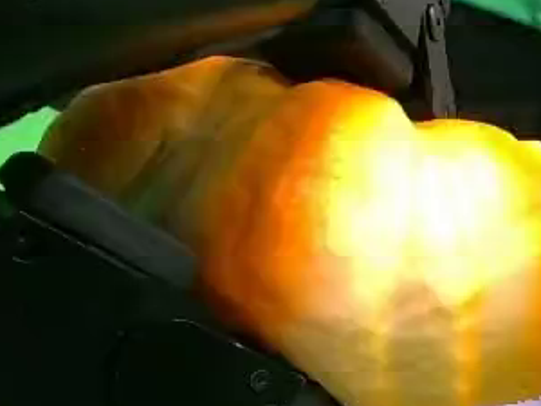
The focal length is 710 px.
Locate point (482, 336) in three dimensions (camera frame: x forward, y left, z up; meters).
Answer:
(0.106, -0.032, -0.020)

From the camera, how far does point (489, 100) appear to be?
0.82 metres

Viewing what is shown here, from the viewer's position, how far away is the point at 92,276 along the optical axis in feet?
0.28

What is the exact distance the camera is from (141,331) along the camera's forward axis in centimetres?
9.0

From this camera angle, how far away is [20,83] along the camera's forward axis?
0.07 m

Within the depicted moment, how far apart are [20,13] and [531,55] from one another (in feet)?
2.66

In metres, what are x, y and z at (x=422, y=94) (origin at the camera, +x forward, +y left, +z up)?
(0.133, -0.029, 0.021)

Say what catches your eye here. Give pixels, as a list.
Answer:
- bread (385, 255)

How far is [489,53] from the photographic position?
2.616 feet

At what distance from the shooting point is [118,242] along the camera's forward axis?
9.1 cm

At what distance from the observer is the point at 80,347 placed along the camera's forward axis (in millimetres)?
88

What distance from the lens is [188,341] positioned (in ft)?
0.30
